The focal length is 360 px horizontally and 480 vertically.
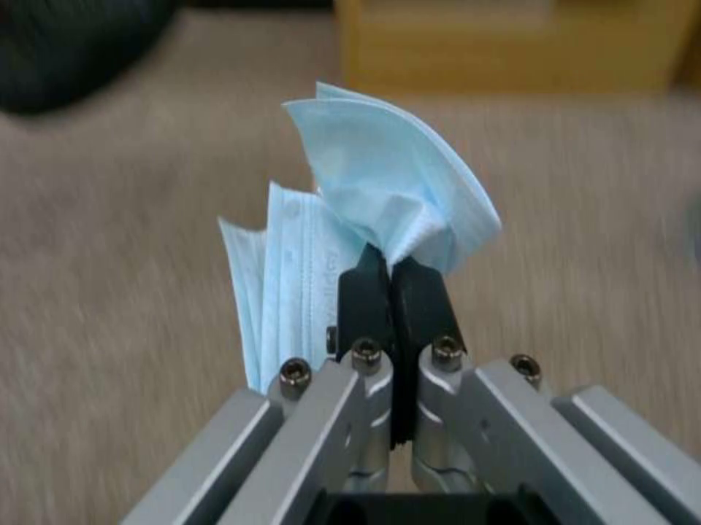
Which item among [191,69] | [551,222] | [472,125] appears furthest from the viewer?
[191,69]

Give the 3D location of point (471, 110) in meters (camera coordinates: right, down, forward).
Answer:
(0.185, -0.174, 0.544)

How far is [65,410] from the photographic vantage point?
0.758 feet

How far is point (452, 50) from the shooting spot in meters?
0.595

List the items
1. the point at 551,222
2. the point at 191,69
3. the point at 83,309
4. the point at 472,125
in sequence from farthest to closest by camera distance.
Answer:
the point at 191,69 → the point at 472,125 → the point at 551,222 → the point at 83,309

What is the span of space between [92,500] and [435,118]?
0.493m

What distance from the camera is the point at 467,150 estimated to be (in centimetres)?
45.6

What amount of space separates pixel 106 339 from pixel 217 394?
10.1 cm

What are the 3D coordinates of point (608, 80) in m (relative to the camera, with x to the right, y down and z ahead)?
(0.479, -0.252, 0.653)

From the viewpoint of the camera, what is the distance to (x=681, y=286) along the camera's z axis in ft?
0.995

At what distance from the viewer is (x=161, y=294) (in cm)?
29.4

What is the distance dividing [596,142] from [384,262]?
49.0 cm

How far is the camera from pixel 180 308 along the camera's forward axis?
0.284 meters

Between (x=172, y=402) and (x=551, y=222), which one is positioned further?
(x=551, y=222)

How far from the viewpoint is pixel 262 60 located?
0.681 meters

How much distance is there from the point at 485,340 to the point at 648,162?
13.96 inches

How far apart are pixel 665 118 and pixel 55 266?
2.583 ft

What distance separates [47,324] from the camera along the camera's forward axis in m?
0.275

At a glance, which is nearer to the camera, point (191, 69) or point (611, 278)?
point (611, 278)

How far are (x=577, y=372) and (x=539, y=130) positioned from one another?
33.9cm

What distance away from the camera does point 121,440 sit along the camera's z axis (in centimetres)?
21.9

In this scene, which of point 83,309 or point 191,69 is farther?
point 191,69

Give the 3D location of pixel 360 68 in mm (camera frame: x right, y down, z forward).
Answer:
(16, -242, 593)
